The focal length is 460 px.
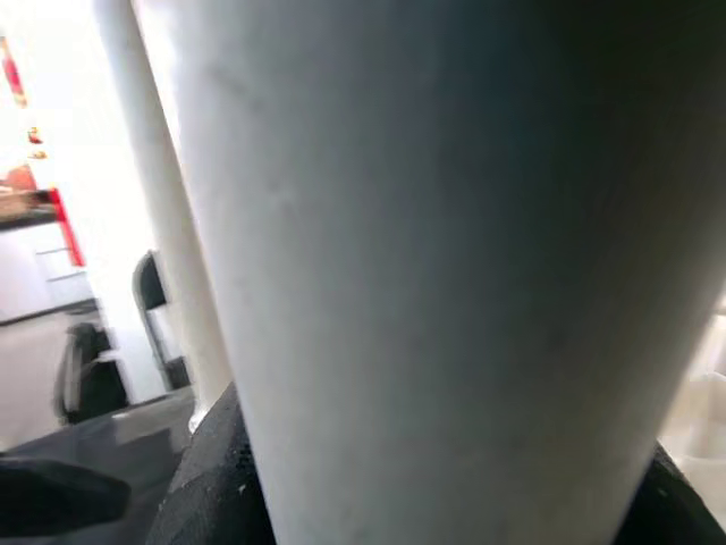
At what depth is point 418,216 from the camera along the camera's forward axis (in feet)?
0.142

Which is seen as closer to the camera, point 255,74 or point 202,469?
point 255,74

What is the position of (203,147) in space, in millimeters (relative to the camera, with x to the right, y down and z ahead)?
(-17, -13, 49)

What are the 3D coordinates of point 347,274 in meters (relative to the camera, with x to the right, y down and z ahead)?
(-0.002, 0.001, 0.047)

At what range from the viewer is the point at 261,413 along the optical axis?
6.1 cm

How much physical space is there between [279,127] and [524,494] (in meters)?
0.051

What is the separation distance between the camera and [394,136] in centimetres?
4.1

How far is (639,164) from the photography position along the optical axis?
0.133 feet

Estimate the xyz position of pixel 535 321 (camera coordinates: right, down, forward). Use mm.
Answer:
(17, 6, 46)

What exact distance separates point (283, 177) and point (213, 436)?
0.151ft

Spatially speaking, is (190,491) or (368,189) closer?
(368,189)

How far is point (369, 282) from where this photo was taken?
0.047m

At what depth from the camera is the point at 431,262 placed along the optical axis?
45mm

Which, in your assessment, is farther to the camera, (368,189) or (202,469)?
(202,469)

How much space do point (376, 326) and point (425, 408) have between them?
11 mm

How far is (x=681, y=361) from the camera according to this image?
0.182ft

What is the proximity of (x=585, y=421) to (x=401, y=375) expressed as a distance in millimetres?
23

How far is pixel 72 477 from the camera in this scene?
16.9 cm

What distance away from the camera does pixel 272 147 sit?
0.044 meters

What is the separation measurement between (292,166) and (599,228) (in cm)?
3.0
